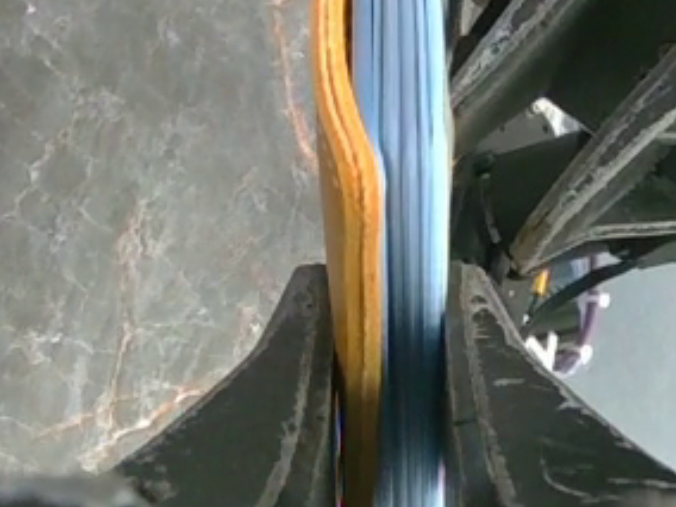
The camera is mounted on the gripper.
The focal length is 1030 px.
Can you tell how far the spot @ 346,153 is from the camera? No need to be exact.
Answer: Close to 12 cm.
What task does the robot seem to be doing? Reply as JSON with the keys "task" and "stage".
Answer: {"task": "gripping and handling a flat, layered item", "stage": "item held between the fingers"}
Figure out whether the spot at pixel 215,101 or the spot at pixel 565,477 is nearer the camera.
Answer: The spot at pixel 565,477 is in front.
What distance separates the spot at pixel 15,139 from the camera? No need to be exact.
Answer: Somewhere near 32 cm.
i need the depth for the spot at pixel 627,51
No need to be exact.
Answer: It's 23 cm away.
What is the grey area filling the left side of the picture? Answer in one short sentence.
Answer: It is a grey, marble-patterned surface with pale and rusty veins.
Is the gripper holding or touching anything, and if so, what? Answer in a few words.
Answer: A flat orange and light blue layered item
